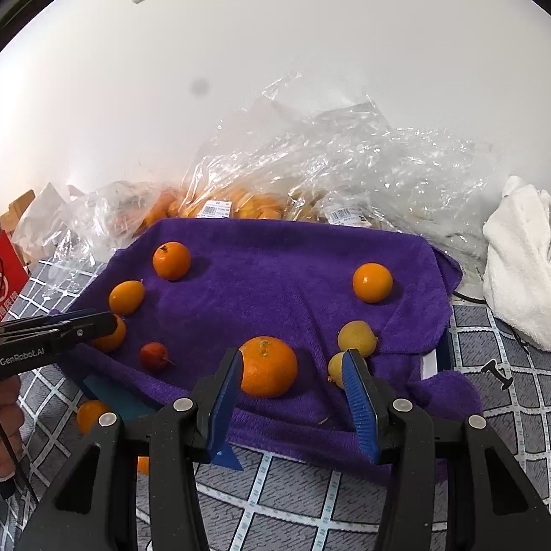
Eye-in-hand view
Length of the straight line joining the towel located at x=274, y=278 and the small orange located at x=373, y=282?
3.8 inches
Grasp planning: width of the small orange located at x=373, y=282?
1.4 inches
